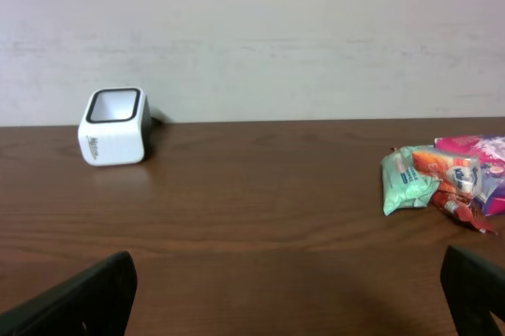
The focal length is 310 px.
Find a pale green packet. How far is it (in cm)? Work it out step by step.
Position in the image: (409, 186)
Edge pixels: (383, 181), (435, 179)
Apparent size = √((435 - 383)² + (181 - 179)²) = 52 px
Real size ≈ 6.3 cm
Distance = focal length · real size / apparent size = 310 · 6.3 / 52 = 37.6 cm
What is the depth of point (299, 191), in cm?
41.5
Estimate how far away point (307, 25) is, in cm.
52.3
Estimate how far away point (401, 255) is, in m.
0.319
